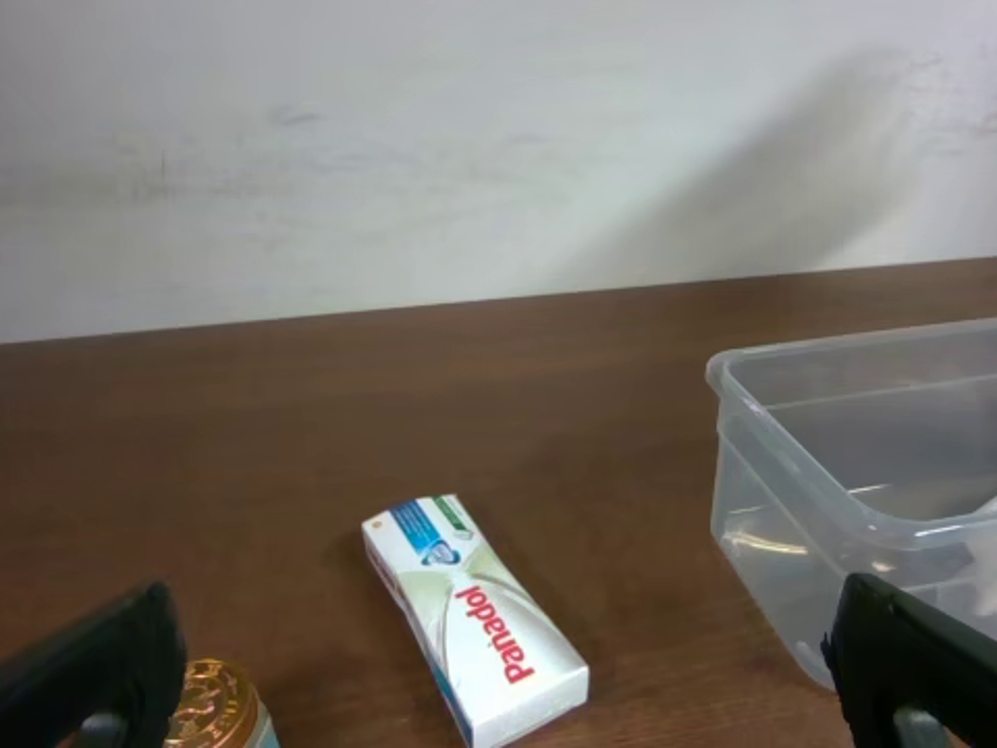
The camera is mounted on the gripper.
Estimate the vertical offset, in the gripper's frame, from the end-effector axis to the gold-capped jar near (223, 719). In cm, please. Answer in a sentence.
The gripper's vertical error to the gold-capped jar near (223, 719), expressed in its own frame, is 11.7cm down.

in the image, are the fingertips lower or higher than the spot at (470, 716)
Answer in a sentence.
The fingertips are higher in the image.

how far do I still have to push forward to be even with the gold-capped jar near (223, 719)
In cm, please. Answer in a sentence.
Along the tool axis, the gold-capped jar near (223, 719) sits beyond the tool tip by 7.0cm.

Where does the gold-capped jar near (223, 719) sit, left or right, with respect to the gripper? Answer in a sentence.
Horizontally, the gold-capped jar near (223, 719) is offset from the gripper to the left.

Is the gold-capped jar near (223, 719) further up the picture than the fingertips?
No.

